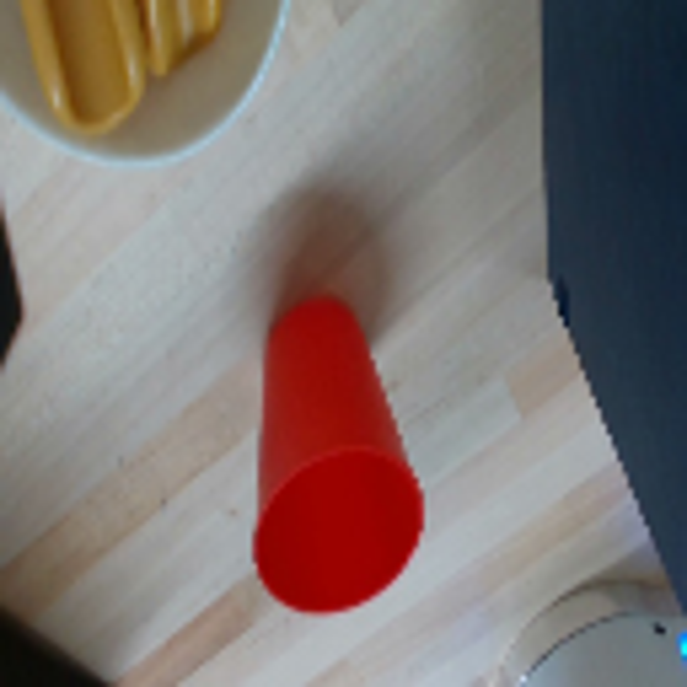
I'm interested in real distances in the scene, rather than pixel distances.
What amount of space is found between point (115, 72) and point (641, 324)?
190mm

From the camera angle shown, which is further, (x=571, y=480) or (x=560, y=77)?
(x=571, y=480)

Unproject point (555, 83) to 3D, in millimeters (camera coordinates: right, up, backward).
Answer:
(85, 78, -268)

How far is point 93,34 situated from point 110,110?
0.057ft

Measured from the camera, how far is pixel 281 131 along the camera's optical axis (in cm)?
27.1

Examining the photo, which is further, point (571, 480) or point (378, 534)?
point (571, 480)

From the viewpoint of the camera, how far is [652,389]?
0.241 metres

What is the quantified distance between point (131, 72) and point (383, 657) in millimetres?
358

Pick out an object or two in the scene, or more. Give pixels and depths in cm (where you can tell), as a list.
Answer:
- dark blue book (630, 244): 23.1 cm
- red cup (335, 458)
- bowl (179, 115): 22.0 cm

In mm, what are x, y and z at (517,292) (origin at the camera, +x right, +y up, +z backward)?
(89, 19, -340)

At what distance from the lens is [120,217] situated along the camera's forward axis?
27.1cm

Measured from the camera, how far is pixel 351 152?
0.284 meters

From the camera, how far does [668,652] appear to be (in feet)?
1.475

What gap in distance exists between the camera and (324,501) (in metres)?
0.313

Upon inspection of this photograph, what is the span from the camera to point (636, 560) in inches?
18.66

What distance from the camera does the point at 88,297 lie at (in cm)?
28.6

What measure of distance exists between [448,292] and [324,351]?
78 millimetres

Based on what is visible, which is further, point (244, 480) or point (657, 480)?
point (244, 480)
